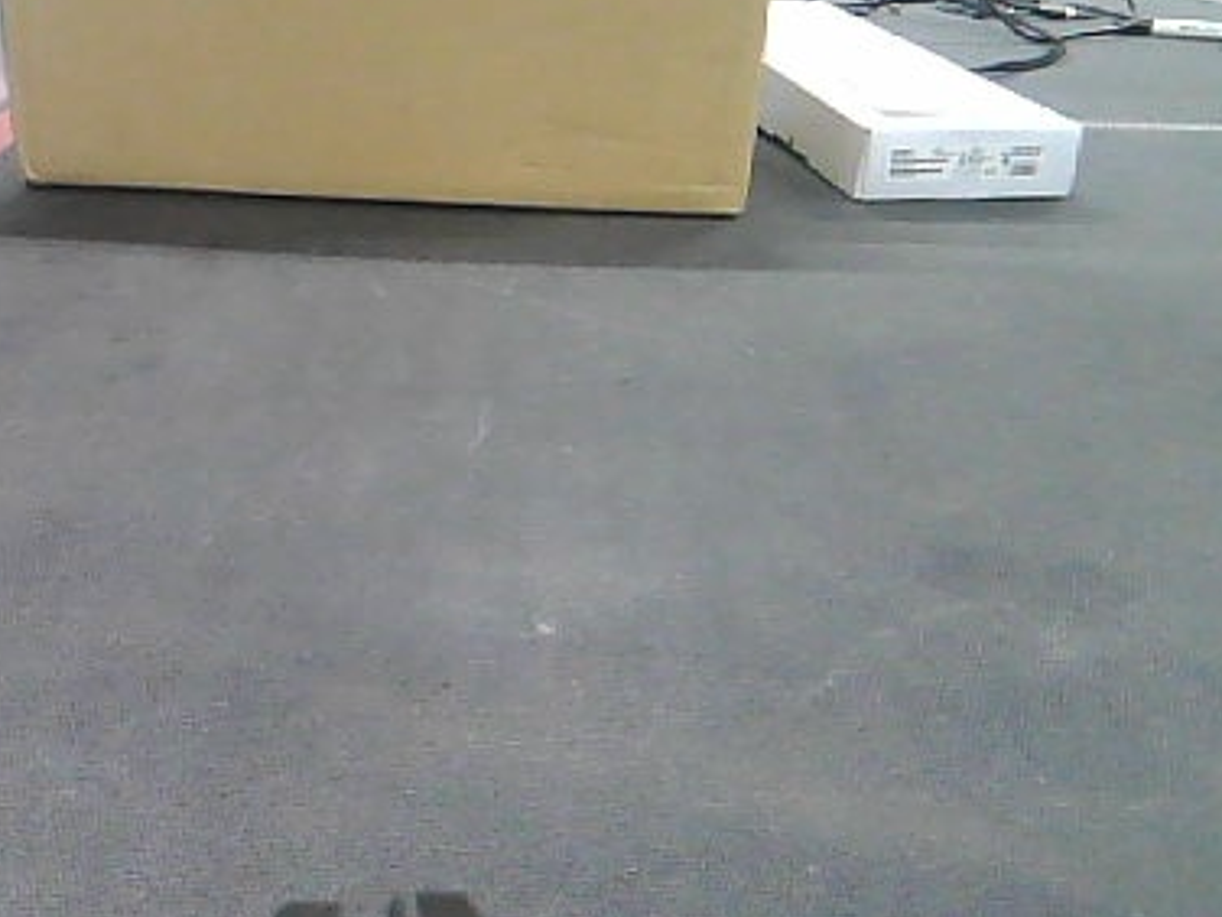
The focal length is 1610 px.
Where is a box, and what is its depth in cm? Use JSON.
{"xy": [388, 43], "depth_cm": 96.1}
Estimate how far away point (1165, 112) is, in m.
1.322
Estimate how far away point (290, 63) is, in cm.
97.3
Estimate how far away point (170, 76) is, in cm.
98.6
